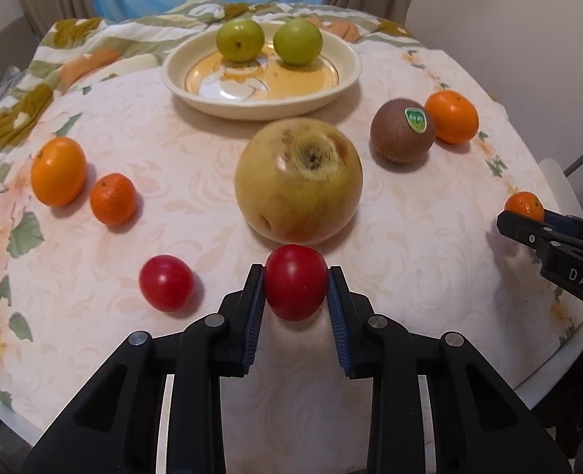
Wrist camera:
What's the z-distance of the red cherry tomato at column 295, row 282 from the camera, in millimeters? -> About 105 mm.
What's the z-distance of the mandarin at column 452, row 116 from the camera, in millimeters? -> About 179 mm.
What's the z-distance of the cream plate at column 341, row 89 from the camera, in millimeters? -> About 177 mm.
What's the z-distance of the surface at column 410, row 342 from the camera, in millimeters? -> About 65 mm.
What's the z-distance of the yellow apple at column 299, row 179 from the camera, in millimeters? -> About 112 mm.
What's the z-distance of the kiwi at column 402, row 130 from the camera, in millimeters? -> About 162 mm.
